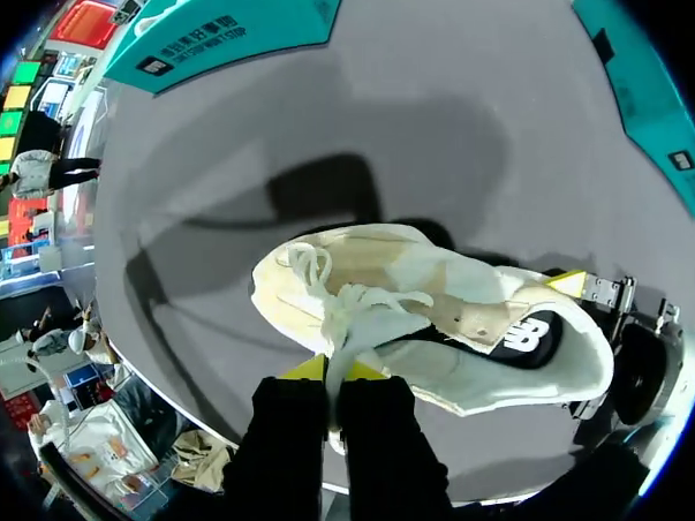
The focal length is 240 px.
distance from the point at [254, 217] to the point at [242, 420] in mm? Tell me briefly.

About 305 millimetres apart.

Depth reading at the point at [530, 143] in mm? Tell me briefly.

It's 164 millimetres away.

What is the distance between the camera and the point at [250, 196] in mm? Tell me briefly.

Approximately 240 millimetres.

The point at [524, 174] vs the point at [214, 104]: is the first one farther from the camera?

no

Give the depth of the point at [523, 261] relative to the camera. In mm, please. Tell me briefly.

It's about 181 millimetres away.

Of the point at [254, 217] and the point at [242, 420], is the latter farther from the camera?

yes

